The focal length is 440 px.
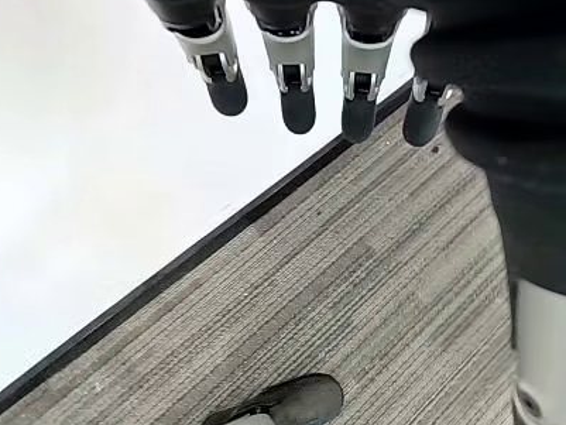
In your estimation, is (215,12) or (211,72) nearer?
(215,12)

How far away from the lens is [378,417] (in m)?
0.562

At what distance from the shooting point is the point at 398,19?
0.136 m

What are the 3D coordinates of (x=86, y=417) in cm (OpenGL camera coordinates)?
(-23.8, -25.2, -55.4)

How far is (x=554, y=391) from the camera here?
0.066 meters

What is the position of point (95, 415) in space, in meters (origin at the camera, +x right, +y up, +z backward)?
(-0.228, -0.250, -0.555)

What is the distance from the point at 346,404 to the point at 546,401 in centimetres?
54.6

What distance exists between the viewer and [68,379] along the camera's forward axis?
22.22 inches

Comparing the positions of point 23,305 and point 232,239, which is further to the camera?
point 232,239

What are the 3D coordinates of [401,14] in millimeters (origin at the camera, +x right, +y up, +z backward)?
(35, 58, -131)

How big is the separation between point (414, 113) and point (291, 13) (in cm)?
6.0

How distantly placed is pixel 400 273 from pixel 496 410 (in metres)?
0.229

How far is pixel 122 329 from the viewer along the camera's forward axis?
1.908ft

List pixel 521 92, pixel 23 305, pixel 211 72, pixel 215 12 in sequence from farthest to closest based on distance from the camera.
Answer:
pixel 23 305 → pixel 211 72 → pixel 215 12 → pixel 521 92

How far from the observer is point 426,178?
2.143ft

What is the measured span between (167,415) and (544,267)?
0.585 metres

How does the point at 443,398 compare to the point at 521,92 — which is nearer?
the point at 521,92

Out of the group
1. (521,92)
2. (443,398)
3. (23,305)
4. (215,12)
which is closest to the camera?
(521,92)

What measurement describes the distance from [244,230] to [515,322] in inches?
21.90

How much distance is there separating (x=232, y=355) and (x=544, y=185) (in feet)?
1.860

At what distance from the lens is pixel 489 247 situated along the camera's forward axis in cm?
62.9

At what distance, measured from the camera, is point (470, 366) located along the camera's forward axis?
22.95 inches

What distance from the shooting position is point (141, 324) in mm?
583
